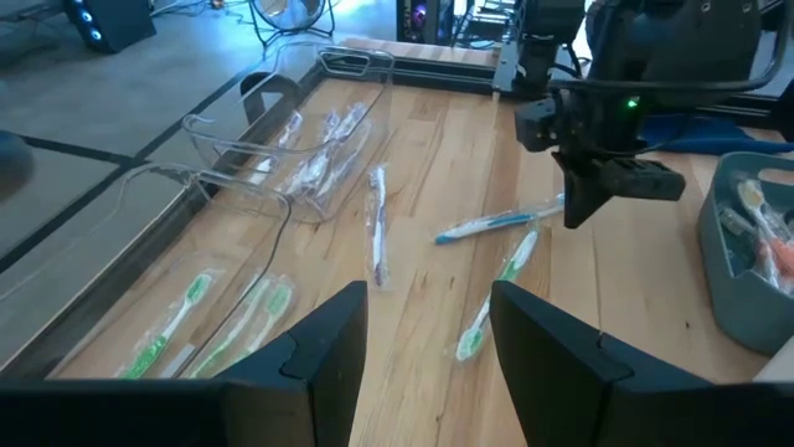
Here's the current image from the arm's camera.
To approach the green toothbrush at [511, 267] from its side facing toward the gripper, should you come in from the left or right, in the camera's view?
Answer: left
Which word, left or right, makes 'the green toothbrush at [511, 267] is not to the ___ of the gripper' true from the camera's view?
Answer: left
